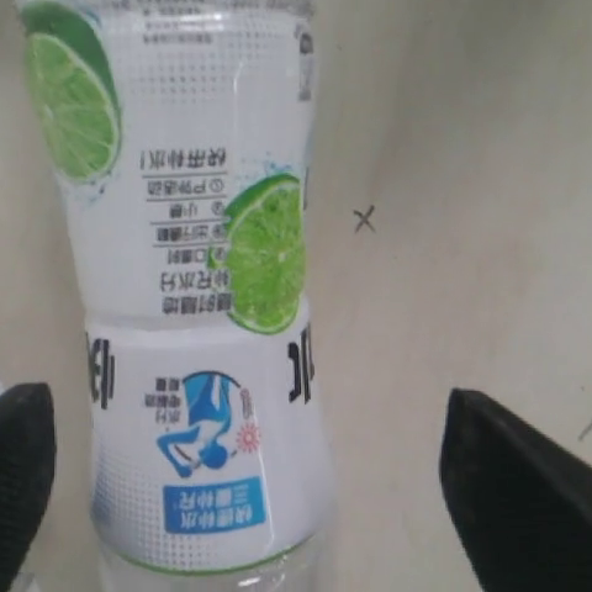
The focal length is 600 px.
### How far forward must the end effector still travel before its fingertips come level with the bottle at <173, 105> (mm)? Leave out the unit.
23

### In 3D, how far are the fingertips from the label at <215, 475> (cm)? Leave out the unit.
2.6

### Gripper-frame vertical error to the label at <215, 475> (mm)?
down by 21

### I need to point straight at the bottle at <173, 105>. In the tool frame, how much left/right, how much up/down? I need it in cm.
left by 1.7 / up by 6.0

